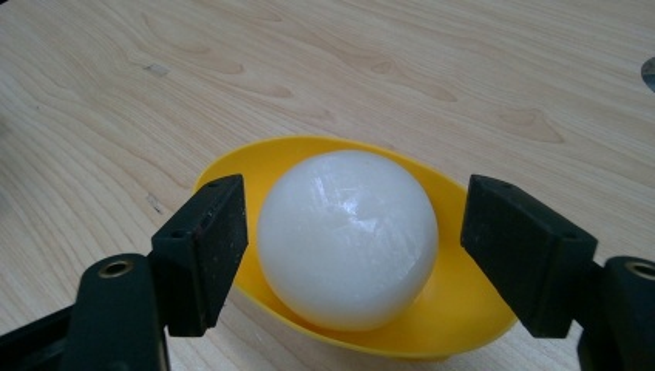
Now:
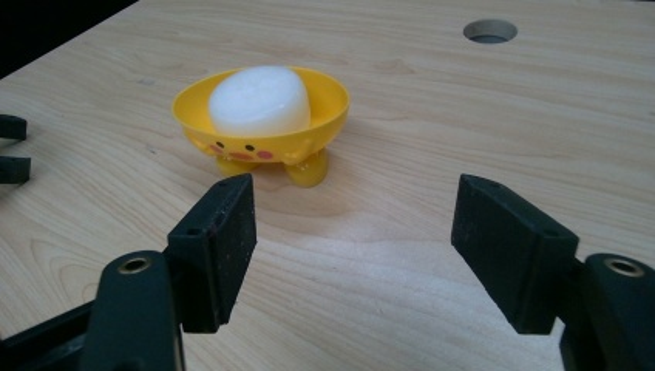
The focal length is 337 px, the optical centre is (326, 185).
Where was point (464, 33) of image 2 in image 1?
[641, 74]
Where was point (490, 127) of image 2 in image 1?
out of view
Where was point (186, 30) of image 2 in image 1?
out of view
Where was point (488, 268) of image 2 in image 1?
on the gripper
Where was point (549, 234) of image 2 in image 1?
on the gripper
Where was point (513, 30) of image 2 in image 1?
out of view
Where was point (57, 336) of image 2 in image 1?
on the gripper
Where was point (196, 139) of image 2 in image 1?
hidden
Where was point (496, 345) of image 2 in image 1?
out of view
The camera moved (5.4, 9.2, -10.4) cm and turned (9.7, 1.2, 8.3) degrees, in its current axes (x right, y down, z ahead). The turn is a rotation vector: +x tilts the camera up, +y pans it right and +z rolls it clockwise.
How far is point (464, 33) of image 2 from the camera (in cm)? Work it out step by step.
In image 1: (641, 74)
Lens distortion: small
Corrected for the turn = (641, 74) rotated by (-9.7, -1.2, -8.3) degrees = (599, 96)
Disparity in x = 599 - 464 = 135 px
Pixels from centre = 599 - 326 = 273 px
Depth = (focal length × move right - pixels from centre × move ahead) / disparity = (337 × 5.4 - 273 × (-10.4)) / 135 = (1819.8 - (-2839.2)) / 135 = 4659 / 135 = 34.5 cm
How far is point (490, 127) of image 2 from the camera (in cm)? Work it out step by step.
In image 1: out of view, so can't triangulate
Depth ≈ 25.0 cm
